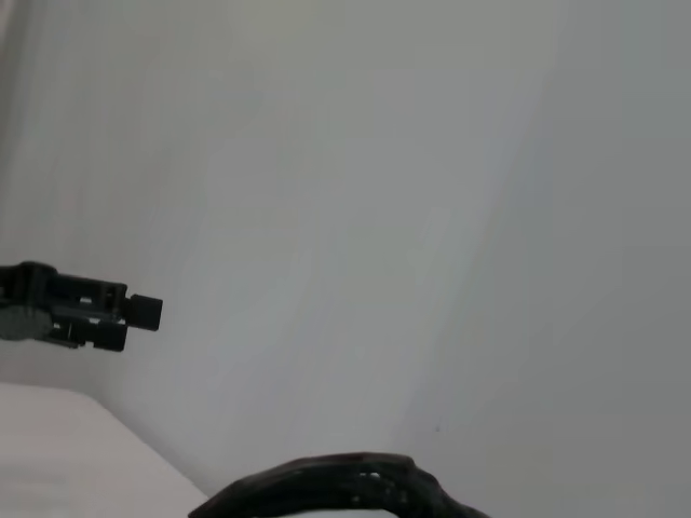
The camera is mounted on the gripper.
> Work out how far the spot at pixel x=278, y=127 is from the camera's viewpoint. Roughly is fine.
about 65 centimeters
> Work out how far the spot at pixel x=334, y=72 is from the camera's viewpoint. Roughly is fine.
about 61 centimeters
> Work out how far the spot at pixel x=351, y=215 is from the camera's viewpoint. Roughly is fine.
about 56 centimeters
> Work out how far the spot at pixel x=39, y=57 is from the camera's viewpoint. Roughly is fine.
about 106 centimeters
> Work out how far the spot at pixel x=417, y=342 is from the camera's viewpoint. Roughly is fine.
about 50 centimeters
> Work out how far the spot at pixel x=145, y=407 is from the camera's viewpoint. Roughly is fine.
about 70 centimeters
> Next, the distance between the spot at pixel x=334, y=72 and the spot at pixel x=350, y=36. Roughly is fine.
about 4 centimeters
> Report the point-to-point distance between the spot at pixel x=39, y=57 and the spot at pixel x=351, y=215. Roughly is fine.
about 76 centimeters
